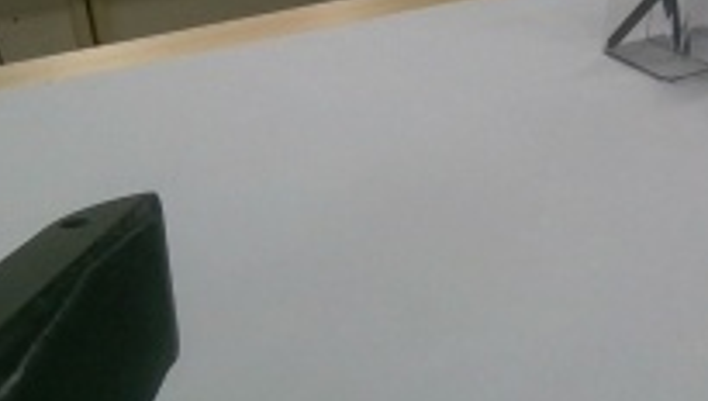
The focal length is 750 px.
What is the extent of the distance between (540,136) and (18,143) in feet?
0.814

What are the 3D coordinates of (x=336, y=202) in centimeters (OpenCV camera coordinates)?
(-0.6, 0.1, 32.1)

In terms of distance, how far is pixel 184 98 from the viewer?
0.407 metres

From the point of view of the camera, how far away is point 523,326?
25.3cm

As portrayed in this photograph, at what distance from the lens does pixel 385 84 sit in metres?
0.422

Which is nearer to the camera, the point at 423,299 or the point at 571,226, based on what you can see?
the point at 423,299

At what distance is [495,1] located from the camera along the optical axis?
1.776ft

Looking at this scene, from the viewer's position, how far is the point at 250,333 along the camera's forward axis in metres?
0.256

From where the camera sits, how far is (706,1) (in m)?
0.400

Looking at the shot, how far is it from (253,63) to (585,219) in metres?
0.229

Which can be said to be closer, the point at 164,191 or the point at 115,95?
the point at 164,191

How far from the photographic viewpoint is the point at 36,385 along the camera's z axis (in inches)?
2.72

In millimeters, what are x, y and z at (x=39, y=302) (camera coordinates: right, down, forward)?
(-28, 9, 72)

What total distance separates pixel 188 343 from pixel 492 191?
5.66 inches

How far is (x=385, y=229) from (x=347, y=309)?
1.93 inches

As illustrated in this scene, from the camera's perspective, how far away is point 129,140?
1.218ft

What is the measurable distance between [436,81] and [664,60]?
0.444 ft

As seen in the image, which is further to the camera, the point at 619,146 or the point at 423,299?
the point at 619,146

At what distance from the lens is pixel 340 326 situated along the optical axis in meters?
0.257

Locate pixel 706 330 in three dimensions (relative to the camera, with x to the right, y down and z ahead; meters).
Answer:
(0.121, 0.045, 0.247)

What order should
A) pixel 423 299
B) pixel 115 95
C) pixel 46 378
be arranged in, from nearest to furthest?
pixel 46 378
pixel 423 299
pixel 115 95

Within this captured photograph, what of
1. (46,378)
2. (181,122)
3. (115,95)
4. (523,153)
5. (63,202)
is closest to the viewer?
(46,378)

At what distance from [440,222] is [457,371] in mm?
82
